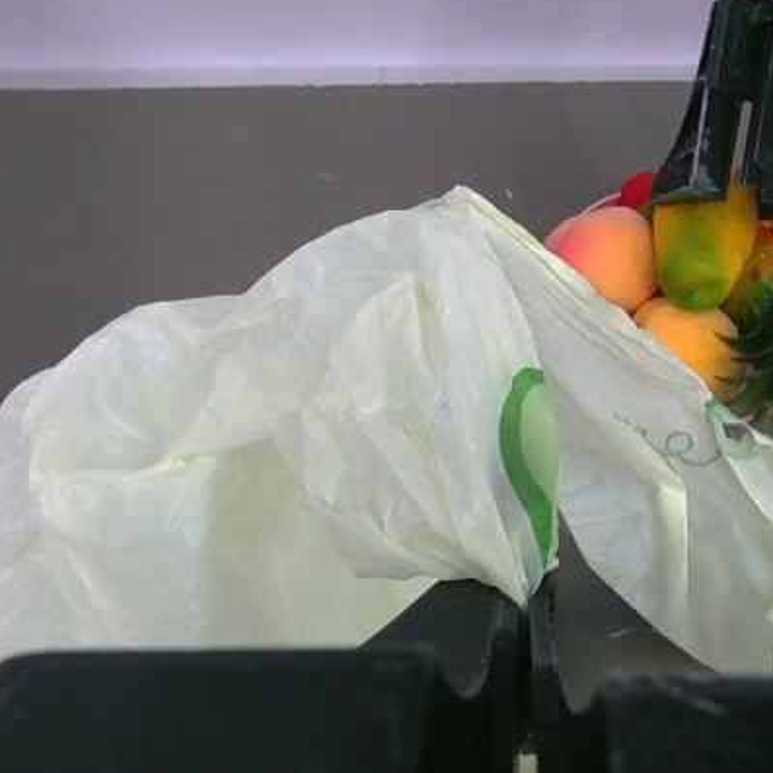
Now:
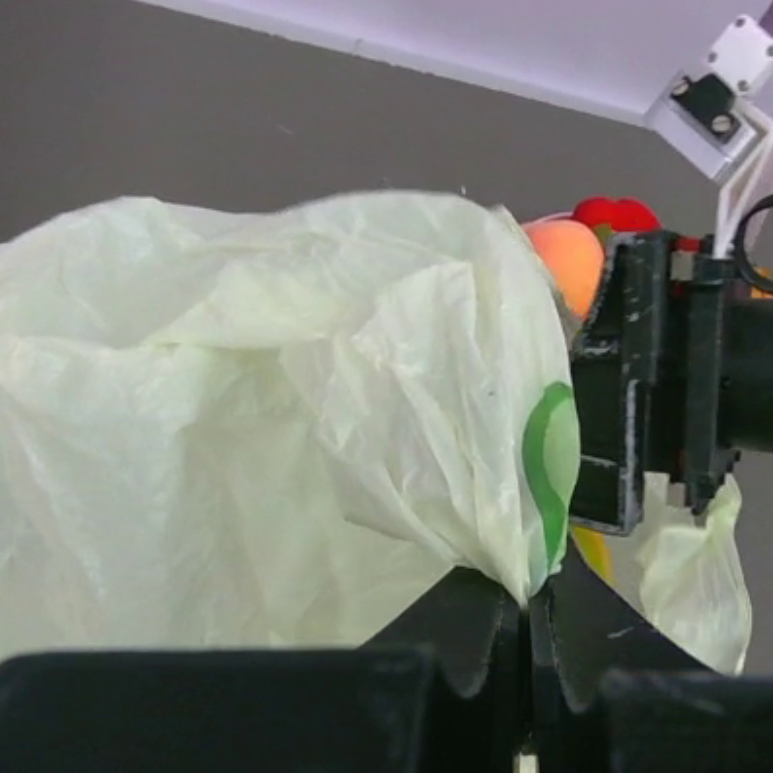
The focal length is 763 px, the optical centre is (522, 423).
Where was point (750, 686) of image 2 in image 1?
on the gripper
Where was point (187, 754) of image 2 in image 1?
on the gripper
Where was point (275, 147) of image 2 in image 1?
[318, 195]
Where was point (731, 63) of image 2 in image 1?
moved
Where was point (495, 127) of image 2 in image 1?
[531, 121]
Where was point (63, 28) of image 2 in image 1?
[111, 132]
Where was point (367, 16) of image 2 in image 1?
[384, 43]
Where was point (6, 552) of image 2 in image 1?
hidden
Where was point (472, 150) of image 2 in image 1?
[510, 151]
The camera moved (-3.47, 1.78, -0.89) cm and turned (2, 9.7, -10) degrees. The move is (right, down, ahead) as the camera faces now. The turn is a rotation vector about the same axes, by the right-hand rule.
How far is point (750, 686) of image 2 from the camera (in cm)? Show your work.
Match in image 1: it moves with the camera, so can't triangulate
Depth by eye ≈ 3.3 cm
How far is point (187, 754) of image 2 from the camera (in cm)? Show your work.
Match in image 1: it moves with the camera, so can't triangulate
Depth by eye ≈ 3.1 cm
